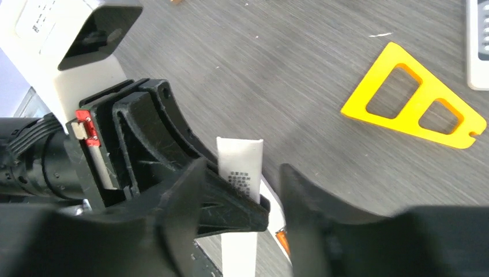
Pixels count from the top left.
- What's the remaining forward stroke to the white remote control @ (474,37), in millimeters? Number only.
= 163
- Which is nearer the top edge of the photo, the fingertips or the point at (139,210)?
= the fingertips
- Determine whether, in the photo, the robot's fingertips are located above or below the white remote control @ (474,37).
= below
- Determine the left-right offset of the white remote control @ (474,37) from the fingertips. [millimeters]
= 239 right
